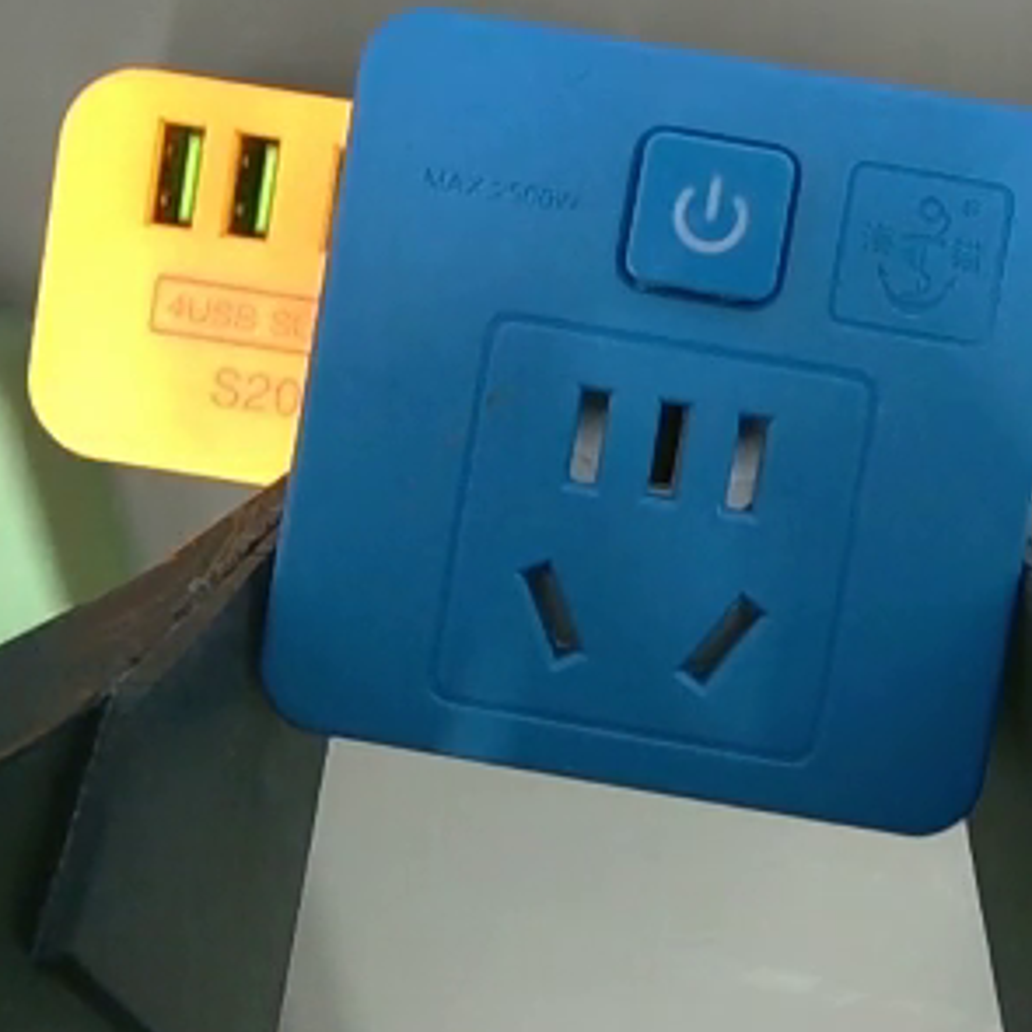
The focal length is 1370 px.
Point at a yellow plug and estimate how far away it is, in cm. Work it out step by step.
Pixel: (197, 183)
Edge pixels: (148, 467), (213, 81)
Size in pixels = √((213 - 148)² + (467 - 81)²) = 391 px
Actual size ≈ 4.9 cm
Distance = focal length · actual size / size in pixels = 1370 · 4.9 / 391 = 17.2 cm
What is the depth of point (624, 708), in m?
0.108
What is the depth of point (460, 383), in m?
0.106
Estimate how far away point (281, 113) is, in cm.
17.0
